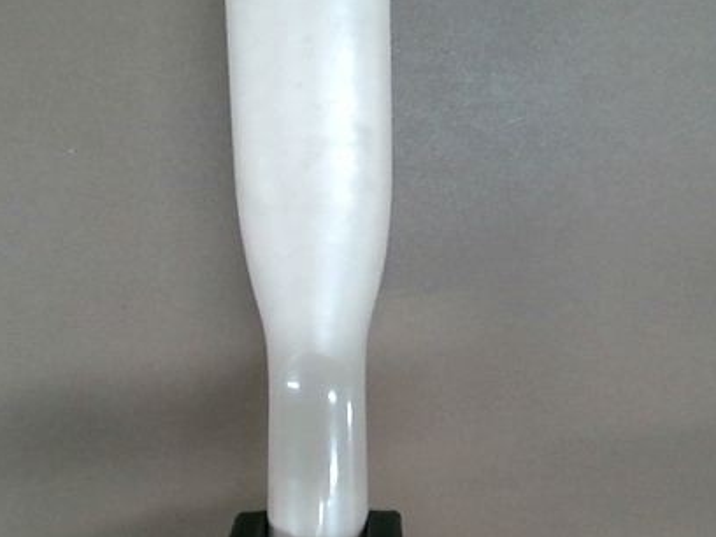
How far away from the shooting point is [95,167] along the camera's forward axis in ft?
0.735

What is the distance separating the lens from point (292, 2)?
6.51 inches

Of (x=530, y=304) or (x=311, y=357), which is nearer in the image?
(x=311, y=357)

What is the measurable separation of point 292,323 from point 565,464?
0.122m

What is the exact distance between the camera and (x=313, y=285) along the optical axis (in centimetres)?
16.5

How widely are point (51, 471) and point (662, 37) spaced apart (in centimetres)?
25.1

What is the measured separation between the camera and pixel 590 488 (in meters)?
0.231

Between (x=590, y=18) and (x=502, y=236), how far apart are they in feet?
0.250

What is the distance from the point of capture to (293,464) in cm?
15.9

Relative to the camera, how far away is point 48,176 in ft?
0.735

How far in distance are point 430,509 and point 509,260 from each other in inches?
3.54

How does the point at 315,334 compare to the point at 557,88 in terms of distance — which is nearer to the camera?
the point at 315,334

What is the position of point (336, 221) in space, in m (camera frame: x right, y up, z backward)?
(-0.005, 0.011, -0.166)

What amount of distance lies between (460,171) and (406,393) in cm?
7.7

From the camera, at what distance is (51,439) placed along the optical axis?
0.228 m

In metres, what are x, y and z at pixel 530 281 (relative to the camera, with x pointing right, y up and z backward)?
(0.058, -0.005, -0.229)

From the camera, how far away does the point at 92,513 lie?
22.9 centimetres

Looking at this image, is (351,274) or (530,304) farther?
(530,304)

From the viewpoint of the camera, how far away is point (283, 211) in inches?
6.54

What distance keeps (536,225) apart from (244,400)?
11.4 centimetres

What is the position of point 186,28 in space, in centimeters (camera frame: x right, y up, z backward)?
(-5.5, 7.7, -22.2)
